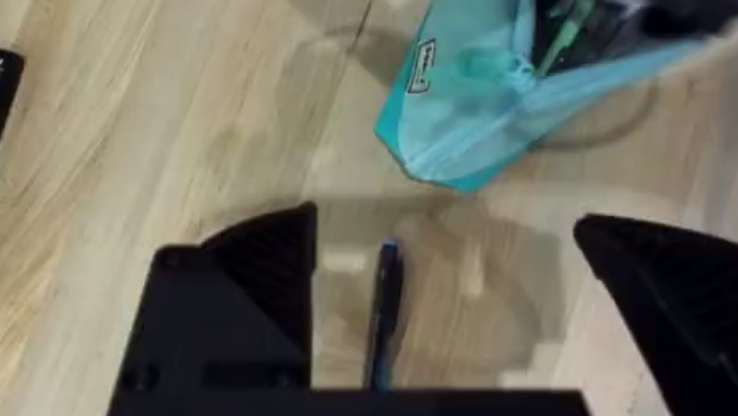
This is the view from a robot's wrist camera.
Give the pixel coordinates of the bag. (481, 88)
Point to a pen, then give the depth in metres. (381, 315), 0.36 m
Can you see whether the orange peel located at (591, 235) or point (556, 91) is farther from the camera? no orange peel in view
